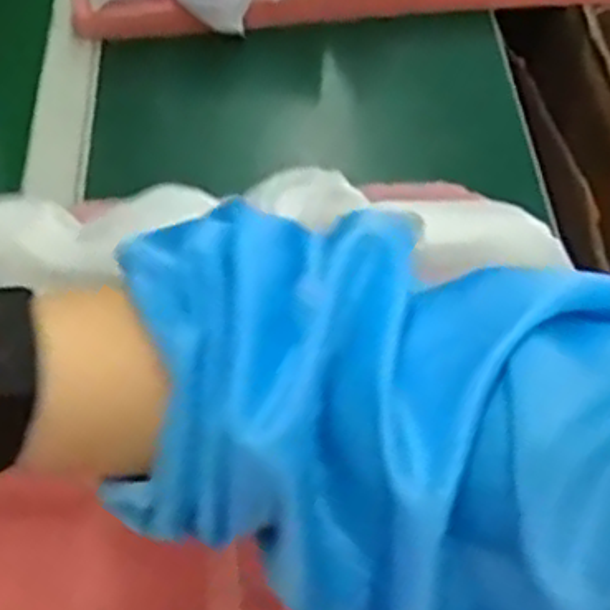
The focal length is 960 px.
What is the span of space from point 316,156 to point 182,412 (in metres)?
0.424

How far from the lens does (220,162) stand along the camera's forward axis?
0.729 m

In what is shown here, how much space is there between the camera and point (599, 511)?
26.7 centimetres

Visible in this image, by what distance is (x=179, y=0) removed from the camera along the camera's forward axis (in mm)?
675

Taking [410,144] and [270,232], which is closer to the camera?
[270,232]

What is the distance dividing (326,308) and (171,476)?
3.09 inches

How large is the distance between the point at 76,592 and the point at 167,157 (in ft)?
1.268

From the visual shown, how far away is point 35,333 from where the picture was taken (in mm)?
333

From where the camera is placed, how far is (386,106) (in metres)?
0.684

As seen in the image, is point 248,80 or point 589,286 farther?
point 248,80

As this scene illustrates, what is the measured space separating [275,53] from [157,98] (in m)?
0.097

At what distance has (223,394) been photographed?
31.3 centimetres

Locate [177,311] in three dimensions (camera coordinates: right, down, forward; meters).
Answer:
(-0.043, 0.002, 0.318)

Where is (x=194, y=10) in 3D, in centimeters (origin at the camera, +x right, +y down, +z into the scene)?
(-8.0, -21.2, 67.7)

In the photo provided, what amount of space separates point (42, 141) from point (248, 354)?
0.454 m

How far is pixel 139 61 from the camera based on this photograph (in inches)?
28.27

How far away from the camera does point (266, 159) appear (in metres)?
0.723

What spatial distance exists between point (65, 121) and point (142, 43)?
84 millimetres

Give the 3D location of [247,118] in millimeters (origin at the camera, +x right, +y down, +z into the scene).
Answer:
(-44, -142, 719)

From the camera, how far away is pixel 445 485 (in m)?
0.283
